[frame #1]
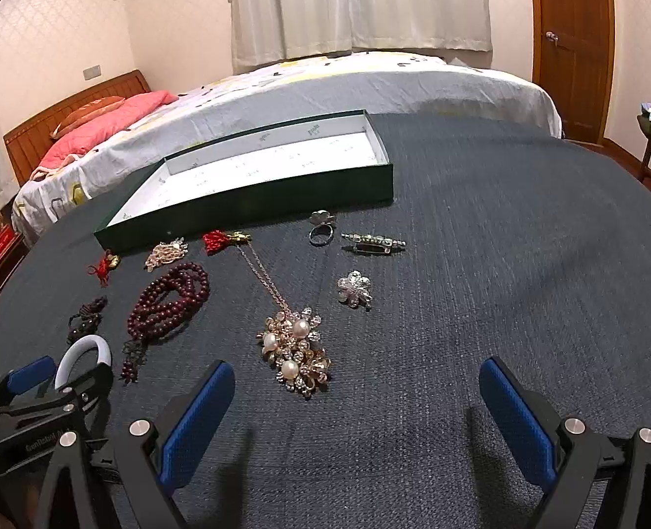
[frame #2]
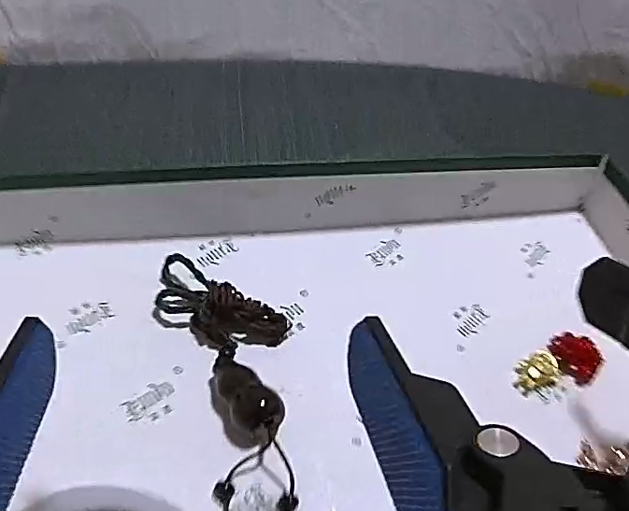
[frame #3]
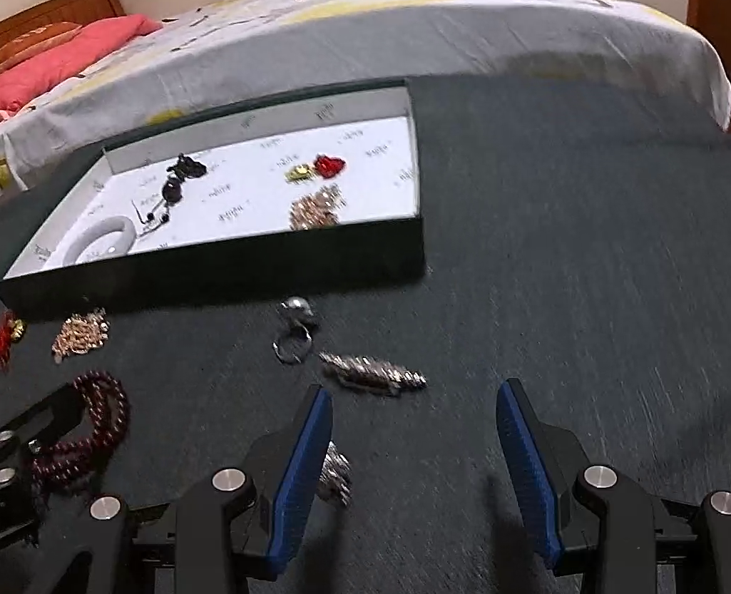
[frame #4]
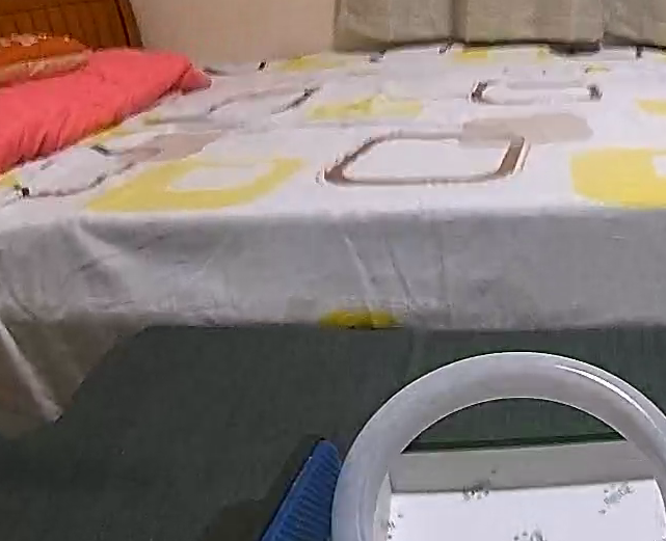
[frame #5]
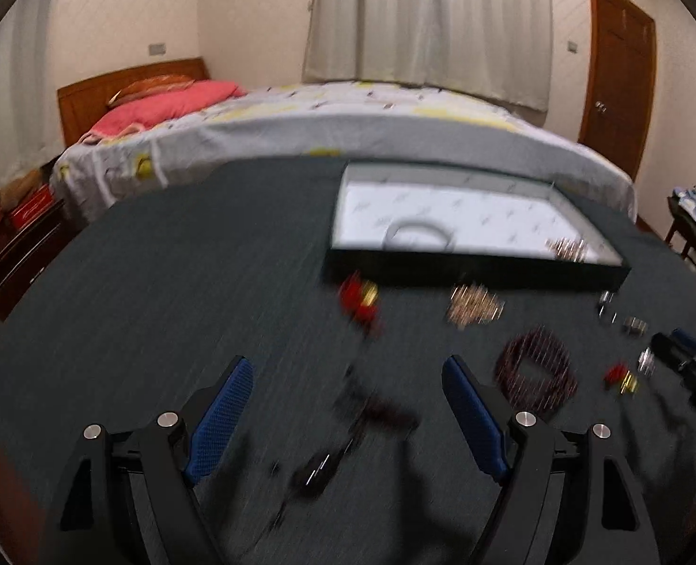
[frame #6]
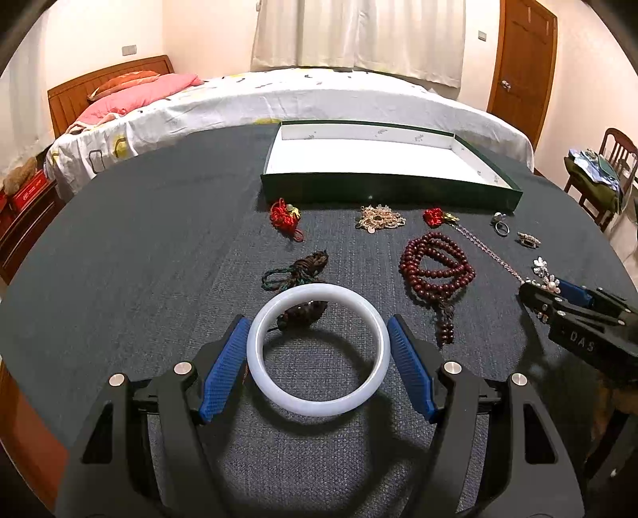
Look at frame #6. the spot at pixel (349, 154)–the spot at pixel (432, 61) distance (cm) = 186.8
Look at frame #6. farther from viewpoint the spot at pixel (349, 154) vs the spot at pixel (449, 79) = spot at pixel (449, 79)
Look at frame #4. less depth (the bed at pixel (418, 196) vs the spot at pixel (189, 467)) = spot at pixel (189, 467)
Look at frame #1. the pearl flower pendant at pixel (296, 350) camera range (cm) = 14.5
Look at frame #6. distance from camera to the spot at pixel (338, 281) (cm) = 17.7
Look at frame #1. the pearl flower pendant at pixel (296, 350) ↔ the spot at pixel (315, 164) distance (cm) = 24.8
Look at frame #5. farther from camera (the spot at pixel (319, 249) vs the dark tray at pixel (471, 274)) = spot at pixel (319, 249)
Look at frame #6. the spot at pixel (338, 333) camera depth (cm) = 14.8
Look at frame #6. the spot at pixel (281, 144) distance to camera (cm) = 36.5
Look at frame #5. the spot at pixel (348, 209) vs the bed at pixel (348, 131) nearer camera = spot at pixel (348, 209)
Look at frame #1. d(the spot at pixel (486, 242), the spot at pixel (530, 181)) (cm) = 13.1
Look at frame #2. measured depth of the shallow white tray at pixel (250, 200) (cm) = 23.3
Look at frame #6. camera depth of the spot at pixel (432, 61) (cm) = 129.6
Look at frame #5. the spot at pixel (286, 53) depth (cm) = 152.4
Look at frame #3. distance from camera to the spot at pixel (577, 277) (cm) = 19.8
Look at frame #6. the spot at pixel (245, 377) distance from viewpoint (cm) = 12.6
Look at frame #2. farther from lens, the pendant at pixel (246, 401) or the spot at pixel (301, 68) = spot at pixel (301, 68)
